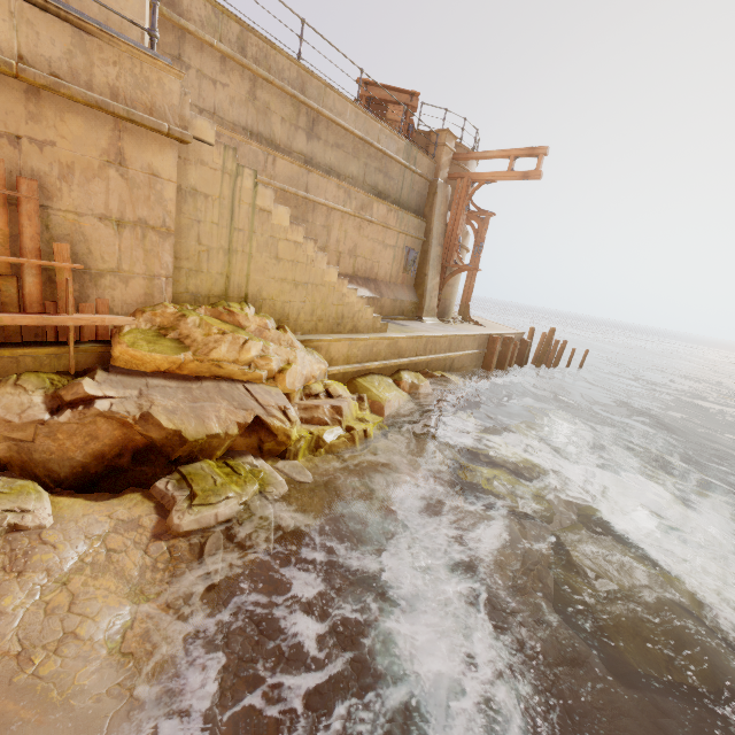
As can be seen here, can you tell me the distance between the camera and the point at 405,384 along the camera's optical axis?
32.3ft

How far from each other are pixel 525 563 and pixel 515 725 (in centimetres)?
199

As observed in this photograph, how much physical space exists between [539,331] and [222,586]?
200 ft

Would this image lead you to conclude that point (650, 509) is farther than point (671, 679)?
Yes

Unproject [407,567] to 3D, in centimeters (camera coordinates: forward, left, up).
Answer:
(434, -47, -236)

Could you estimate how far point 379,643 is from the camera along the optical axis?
3482 mm

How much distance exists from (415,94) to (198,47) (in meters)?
8.85

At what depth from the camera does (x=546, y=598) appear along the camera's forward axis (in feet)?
14.2

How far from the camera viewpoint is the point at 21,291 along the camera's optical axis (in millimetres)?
3973

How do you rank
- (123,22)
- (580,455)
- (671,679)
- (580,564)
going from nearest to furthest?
(671,679)
(580,564)
(123,22)
(580,455)

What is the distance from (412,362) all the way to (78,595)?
8.53 m

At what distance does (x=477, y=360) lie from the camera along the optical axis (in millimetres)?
14523

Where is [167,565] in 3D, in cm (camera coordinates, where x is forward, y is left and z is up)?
(351, 191, -189)

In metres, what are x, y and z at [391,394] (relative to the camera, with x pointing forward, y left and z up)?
(8.82, -0.57, -0.65)

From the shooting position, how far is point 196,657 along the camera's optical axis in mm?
2930

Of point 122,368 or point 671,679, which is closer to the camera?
point 671,679

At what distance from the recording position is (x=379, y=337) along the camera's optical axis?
8.98 metres

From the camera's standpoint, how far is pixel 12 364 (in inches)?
157

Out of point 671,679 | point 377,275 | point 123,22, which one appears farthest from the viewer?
point 377,275

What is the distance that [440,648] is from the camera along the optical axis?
11.6 ft

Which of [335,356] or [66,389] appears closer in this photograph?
[66,389]

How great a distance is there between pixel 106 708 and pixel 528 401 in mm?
15167

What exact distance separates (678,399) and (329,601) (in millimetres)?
25497
